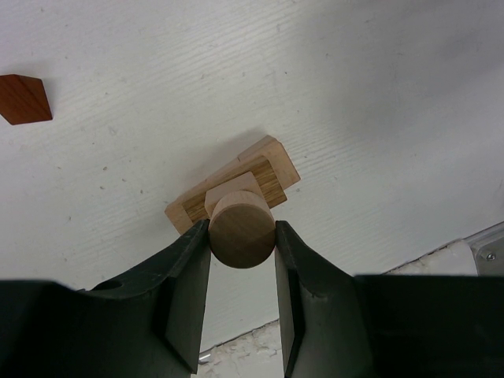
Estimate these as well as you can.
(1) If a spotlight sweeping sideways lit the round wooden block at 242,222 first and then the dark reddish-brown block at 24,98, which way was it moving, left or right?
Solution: left
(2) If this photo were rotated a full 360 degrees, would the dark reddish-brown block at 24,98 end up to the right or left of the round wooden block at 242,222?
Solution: left
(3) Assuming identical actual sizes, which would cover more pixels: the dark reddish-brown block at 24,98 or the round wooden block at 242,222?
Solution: the round wooden block
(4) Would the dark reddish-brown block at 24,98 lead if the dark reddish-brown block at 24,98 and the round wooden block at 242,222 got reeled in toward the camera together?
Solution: no
